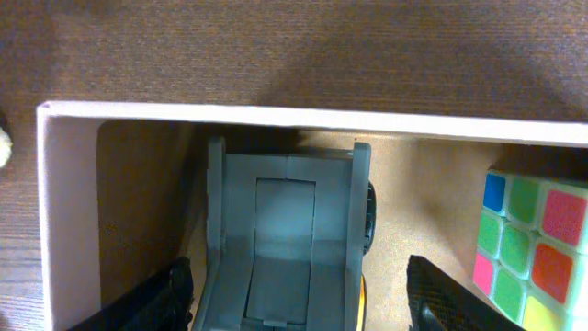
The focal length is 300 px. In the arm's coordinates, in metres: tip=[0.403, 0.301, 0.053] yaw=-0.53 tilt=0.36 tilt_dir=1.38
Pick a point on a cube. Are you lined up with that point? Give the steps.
Cube: at (491, 221)
Where the gripper would land: (297, 250)
Error right in the image ≈ 0.086 m
Error up in the image ≈ 0.005 m
Image right, in the arm's axes = (cos(yaw), sin(yaw)) = (cos(-0.53), sin(-0.53)) = (0.863, -0.506)
Image up, in the arm's axes = (-sin(yaw), cos(yaw)) = (0.506, 0.863)
Move = error right · image right + error up · image up = 0.086 · (0.863, -0.506) + 0.005 · (0.506, 0.863) = (0.077, -0.039) m
Goal = tip + move = (0.403, 0.301) + (0.077, -0.039) = (0.480, 0.262) m
Distance to move = √(0.077² + (-0.039)²) = 0.086 m
Lined up (within 0.02 m)? 0.086 ≥ 0.02, so no
